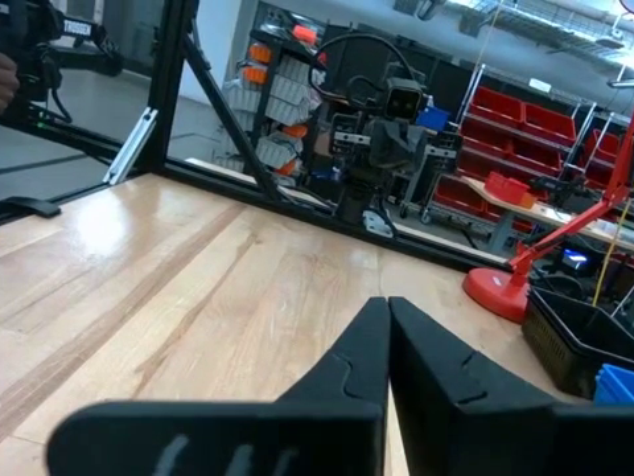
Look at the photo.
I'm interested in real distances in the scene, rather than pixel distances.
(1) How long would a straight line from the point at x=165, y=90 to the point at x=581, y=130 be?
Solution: It comes to 386.0 cm.
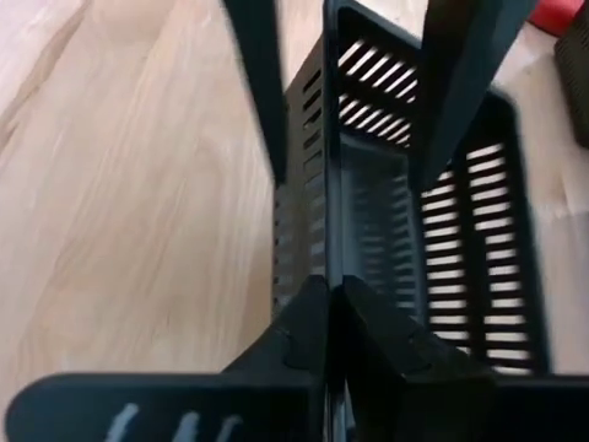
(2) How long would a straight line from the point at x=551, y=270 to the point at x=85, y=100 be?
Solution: It comes to 32.0 cm.
